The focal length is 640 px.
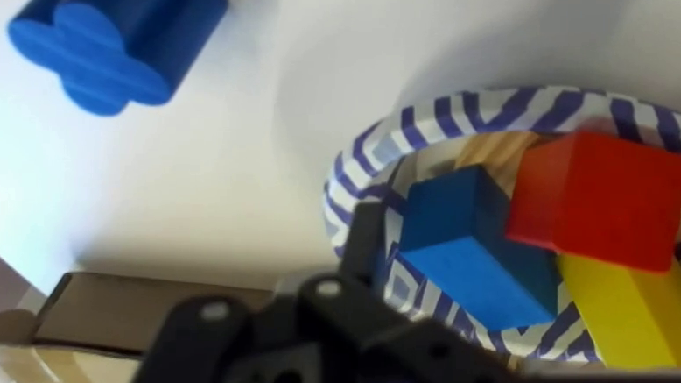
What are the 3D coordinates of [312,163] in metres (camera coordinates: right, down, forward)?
(-0.010, -0.011, 0.251)

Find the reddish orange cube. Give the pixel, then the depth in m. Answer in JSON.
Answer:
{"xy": [603, 200], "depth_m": 0.131}

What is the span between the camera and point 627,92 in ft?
0.603

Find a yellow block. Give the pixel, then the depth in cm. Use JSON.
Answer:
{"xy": [639, 319], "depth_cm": 19.5}

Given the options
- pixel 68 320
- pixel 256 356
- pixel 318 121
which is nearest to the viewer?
pixel 256 356

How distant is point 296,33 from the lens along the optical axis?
20.1cm

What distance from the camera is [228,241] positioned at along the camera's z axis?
31.7 centimetres

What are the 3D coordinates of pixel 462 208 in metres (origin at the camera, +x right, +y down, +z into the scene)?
(0.038, 0.005, 0.195)

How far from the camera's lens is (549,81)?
0.189 m

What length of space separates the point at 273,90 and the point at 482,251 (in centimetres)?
9.1

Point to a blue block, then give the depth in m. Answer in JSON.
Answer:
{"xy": [480, 258], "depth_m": 0.193}

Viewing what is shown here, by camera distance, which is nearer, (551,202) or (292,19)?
(551,202)

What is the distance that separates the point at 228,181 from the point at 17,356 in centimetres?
13.9

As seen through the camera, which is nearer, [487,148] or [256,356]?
[256,356]

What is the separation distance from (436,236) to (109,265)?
9.26 inches

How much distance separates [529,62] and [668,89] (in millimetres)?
42

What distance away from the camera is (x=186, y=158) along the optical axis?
10.68 inches

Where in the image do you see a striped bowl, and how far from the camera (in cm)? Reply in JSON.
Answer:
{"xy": [524, 109], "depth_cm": 14.2}

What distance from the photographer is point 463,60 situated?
0.191 meters

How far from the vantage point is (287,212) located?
28.4 cm

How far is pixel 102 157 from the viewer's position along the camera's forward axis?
0.286m
